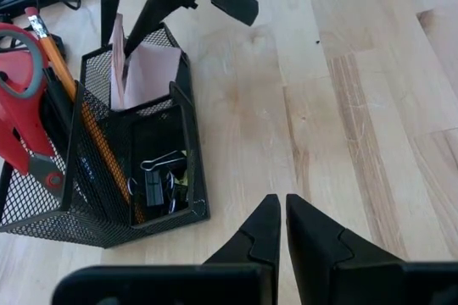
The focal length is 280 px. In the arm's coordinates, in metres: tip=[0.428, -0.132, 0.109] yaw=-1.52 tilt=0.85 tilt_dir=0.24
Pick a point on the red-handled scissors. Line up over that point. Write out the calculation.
Red-handled scissors: at (19, 96)
Where the gripper would land: (301, 248)
Gap right in the picture ~ -0.158 m
Gap up in the picture ~ 0.078 m
Picture right, in the arm's axes = (cos(yaw), sin(yaw)) = (cos(-1.52), sin(-1.52)) = (0.051, -0.999)
Picture up, in the arm's axes = (-sin(yaw), cos(yaw)) = (0.999, 0.051)
Move = gap right * picture right + gap up * picture up = -0.158 * (0.051, -0.999) + 0.078 * (0.999, 0.051) = (0.070, 0.162) m
Goal = tip + move = (0.428, -0.132) + (0.070, 0.162) = (0.498, 0.030) m
Length of the move = sqrt(0.070**2 + 0.162**2) = 0.176 m
Lined up to begin with (within 0.02 m)? 0.176 >= 0.02, so no
